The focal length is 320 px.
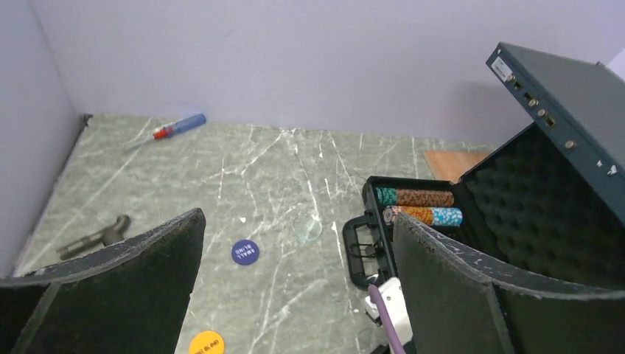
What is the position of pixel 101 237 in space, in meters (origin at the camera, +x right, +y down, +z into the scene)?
(-0.336, 0.093, 0.504)

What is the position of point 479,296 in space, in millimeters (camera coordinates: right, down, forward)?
(38, 27, 72)

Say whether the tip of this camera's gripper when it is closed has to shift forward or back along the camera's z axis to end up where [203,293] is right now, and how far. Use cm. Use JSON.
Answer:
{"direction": "forward", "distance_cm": 35.2}

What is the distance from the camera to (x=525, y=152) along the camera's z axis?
607 mm

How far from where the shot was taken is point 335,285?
1.828 ft

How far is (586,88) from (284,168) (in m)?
0.57

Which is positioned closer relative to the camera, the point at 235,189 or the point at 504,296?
the point at 504,296

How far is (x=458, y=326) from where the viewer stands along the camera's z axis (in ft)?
0.27

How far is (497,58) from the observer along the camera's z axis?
1.879ft

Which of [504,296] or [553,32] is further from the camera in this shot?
[553,32]

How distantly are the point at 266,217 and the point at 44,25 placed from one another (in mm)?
517

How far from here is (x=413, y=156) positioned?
821mm

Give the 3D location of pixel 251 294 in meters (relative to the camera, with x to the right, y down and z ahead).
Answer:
(-0.097, 0.188, 0.516)

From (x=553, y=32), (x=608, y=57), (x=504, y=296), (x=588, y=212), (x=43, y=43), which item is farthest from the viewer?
(x=608, y=57)

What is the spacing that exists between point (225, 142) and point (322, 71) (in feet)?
0.88

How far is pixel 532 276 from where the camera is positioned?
0.08m

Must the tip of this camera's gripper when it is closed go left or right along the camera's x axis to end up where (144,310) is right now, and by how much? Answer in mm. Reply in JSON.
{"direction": "left", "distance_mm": 44}

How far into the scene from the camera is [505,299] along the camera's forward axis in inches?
2.46

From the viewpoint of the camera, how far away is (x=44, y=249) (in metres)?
0.49

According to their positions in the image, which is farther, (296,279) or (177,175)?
(177,175)

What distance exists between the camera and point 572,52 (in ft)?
2.37

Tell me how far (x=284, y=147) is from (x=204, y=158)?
0.590 feet

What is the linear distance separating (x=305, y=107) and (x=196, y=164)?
11.13 inches

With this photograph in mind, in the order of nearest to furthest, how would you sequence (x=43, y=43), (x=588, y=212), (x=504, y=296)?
(x=504, y=296) < (x=588, y=212) < (x=43, y=43)

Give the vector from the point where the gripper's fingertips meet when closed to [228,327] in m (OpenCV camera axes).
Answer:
(-0.119, 0.206, 0.329)

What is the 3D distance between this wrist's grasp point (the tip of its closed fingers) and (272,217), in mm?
475

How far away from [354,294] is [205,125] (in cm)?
49.2
